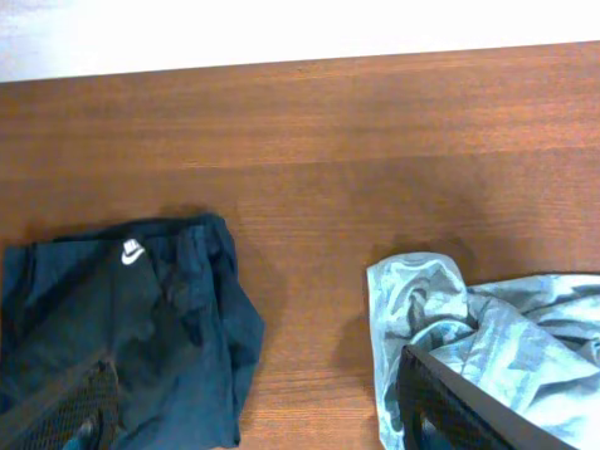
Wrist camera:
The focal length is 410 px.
Do you need to move left to be aligned with the cloth @ column 126, row 288?
1. No
2. Yes
2
